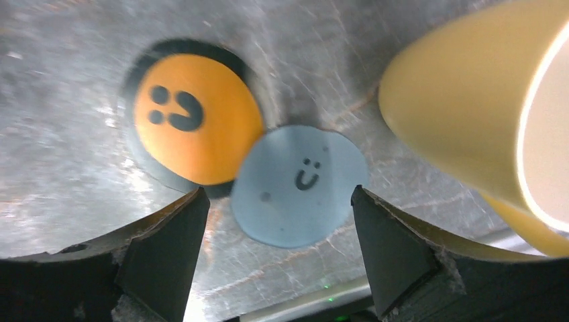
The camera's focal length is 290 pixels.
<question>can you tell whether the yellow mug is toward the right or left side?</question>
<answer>right</answer>
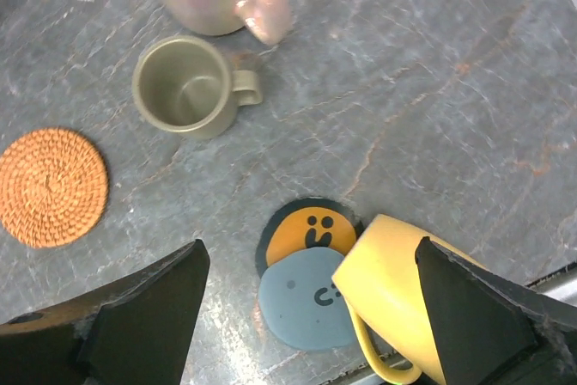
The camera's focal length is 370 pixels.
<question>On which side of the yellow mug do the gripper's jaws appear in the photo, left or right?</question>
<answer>left</answer>
